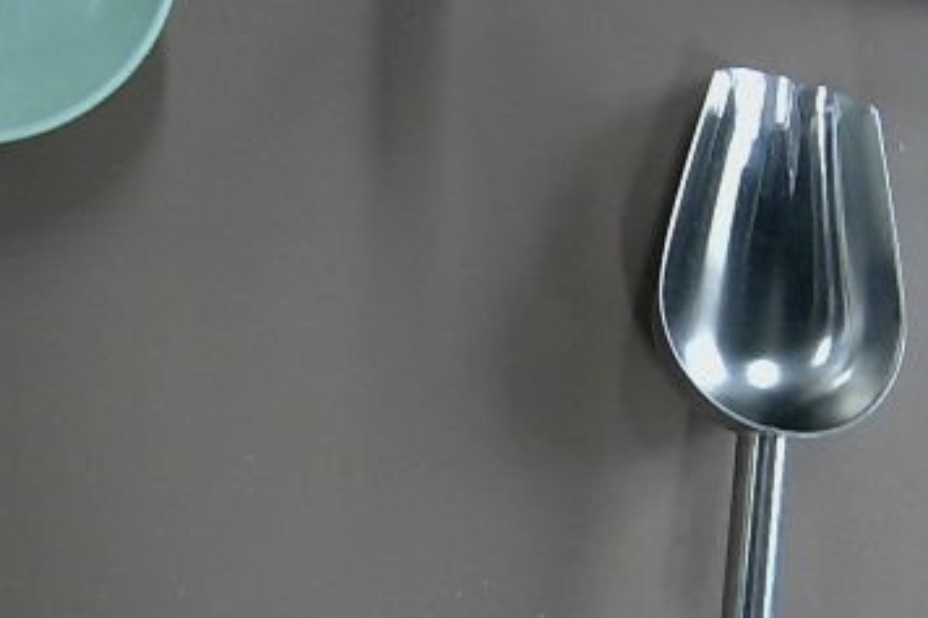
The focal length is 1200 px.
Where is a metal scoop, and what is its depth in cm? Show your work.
Pixel: (778, 269)
Opposite edges: (693, 388), (893, 377)
Span in pixels = √((893 − 693)² + (388 − 377)²) = 200 px
True span ≈ 7.5 cm
Distance = focal length × true span / span in pixels = 1200 × 7.5 / 200 = 45.0 cm
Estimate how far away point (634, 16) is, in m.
0.47
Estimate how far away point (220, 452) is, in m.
0.44
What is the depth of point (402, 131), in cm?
45.5
